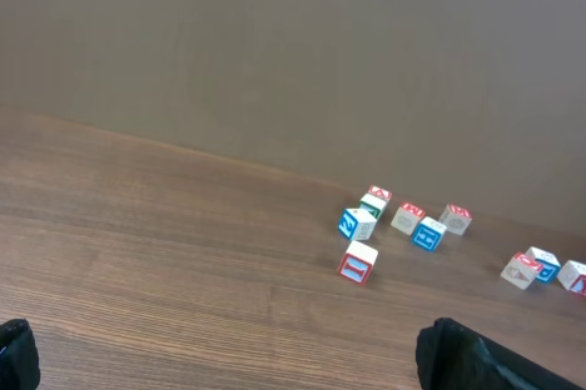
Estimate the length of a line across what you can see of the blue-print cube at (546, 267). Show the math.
True size ≈ 4.2 cm
Endpoints: (537, 248), (552, 279)
Apparent size = √((552 − 537)² + (279 − 248)²) = 34 px
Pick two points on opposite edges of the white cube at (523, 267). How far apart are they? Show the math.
True size ≈ 3.6 cm
Endpoints: (513, 282), (530, 257)
Apparent size = √((530 − 513)² + (282 − 257)²) = 30 px
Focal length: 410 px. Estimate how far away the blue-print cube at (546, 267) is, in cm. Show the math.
Distance from the camera = focal length × true size ÷ apparent size = 410 × 4.2 ÷ 34 = 50.6 cm
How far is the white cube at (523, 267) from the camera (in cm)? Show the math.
Distance from the camera = focal length × true size ÷ apparent size = 410 × 3.6 ÷ 30 = 49.2 cm
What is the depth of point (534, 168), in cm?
63.0
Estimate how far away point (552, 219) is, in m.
0.674
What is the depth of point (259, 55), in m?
0.562
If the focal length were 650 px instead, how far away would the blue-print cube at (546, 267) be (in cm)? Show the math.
Distance from the camera = focal length × true size ÷ apparent size = 650 × 4.2 ÷ 34 = 80.3 cm
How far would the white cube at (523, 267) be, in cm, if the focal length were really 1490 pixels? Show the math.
Distance from the camera = focal length × true size ÷ apparent size = 1490 × 3.6 ÷ 30 = 178.8 cm
